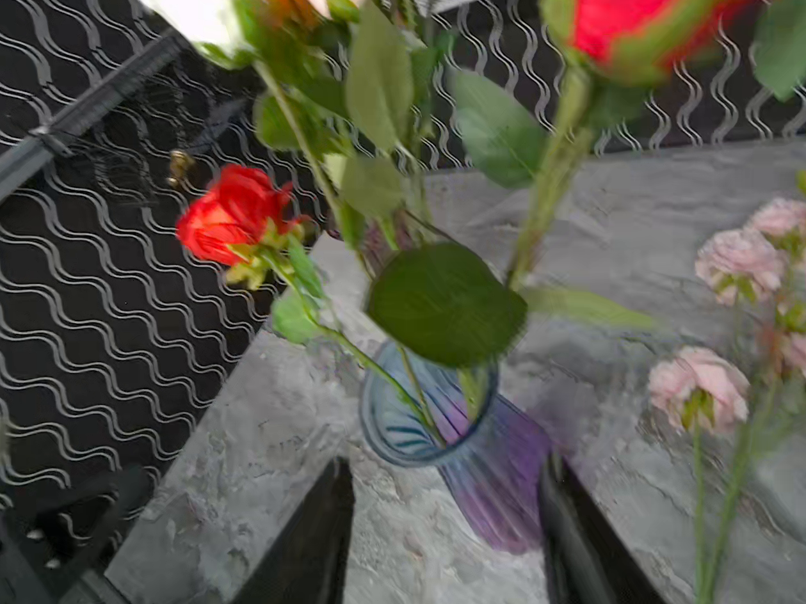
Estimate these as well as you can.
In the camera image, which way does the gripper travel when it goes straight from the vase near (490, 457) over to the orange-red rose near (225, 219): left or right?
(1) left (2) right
(1) left

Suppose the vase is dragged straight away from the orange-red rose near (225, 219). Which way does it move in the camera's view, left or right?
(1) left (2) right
(2) right

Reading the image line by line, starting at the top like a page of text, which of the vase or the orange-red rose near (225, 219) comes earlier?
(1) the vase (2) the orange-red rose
(2) the orange-red rose

